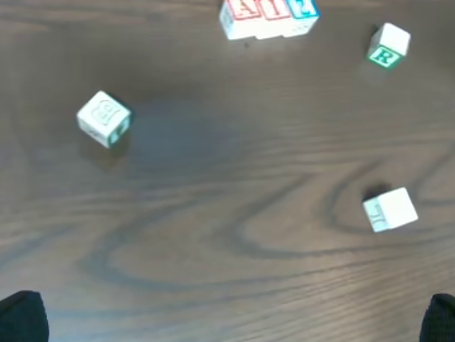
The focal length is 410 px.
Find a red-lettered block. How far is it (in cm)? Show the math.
Pixel: (240, 15)
Opposite edges: (220, 19), (261, 12)
Size in the image = sqrt((261 - 220)^2 + (19 - 12)^2) = 42 px
True size: about 4.2 cm
Distance from the camera = focal length * true size / size in the image = 410 * 4.2 / 42 = 41.0 cm
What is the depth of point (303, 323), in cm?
34.8
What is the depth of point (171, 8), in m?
0.408
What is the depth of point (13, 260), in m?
0.310
